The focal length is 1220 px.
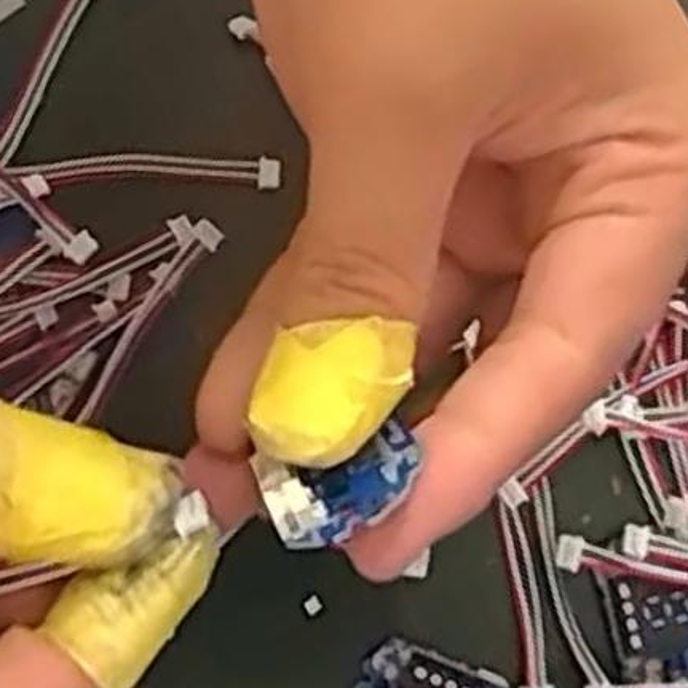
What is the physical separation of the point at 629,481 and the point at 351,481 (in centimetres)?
10.9

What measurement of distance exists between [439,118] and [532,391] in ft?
0.128

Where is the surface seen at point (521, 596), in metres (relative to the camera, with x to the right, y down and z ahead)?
(0.036, 0.050, 0.254)

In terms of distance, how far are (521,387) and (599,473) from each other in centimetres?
9.8

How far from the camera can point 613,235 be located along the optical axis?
16.9 centimetres

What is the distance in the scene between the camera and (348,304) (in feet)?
0.545

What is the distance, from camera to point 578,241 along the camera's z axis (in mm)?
170

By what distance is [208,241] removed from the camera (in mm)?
257

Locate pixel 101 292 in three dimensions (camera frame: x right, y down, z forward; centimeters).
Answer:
(-5.1, -1.1, 25.8)

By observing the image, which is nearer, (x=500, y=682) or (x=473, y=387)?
(x=473, y=387)

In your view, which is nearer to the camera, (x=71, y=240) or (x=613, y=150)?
(x=613, y=150)

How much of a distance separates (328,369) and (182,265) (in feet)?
0.328

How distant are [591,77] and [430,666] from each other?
12.7 cm

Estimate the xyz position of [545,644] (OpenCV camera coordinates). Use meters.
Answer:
(0.040, 0.059, 0.252)

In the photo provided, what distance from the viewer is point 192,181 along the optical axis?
26.5cm

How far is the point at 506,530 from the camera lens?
25.6 cm

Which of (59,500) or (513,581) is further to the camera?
(513,581)

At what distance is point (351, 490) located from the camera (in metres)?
0.166

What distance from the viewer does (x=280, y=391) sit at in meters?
0.167

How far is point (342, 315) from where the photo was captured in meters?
0.167

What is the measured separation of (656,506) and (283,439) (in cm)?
11.7
